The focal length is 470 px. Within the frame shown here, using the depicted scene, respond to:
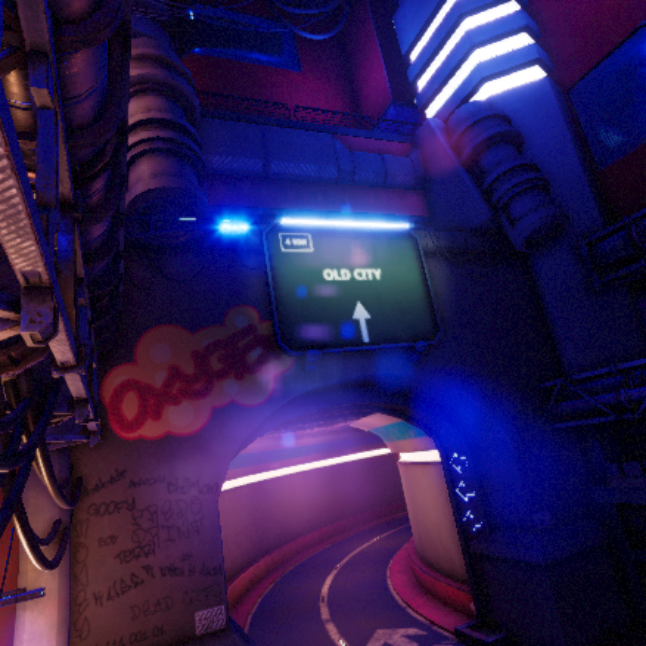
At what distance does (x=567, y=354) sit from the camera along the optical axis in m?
23.8

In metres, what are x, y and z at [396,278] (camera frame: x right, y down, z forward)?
(3.26, -2.04, 21.10)

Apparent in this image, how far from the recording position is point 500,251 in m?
24.7

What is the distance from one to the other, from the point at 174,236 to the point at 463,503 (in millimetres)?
19350

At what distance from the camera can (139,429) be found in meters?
15.8

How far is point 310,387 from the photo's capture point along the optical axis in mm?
18637

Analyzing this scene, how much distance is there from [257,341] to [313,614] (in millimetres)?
21067

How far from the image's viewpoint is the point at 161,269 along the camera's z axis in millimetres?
17781

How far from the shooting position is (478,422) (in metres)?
22.6

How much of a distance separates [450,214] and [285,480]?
36.0 metres

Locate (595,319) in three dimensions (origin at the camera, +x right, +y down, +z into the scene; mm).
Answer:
(13542, -218, 23552)

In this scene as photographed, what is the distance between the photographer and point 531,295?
25.0 m

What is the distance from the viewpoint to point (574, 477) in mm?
22333

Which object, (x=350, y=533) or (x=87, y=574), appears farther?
(x=350, y=533)

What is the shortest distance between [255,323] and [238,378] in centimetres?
229

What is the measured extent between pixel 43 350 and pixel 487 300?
70.5 feet

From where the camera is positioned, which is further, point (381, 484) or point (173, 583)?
point (381, 484)

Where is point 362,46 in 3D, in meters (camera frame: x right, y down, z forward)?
(3.17, -22.55, 37.70)

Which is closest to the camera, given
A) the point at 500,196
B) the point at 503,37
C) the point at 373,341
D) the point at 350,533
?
the point at 373,341

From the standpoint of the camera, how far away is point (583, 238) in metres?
23.9

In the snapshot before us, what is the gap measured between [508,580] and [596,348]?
11610 mm

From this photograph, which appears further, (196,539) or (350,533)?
(350,533)

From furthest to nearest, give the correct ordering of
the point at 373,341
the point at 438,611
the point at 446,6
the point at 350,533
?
the point at 350,533 > the point at 446,6 > the point at 438,611 > the point at 373,341
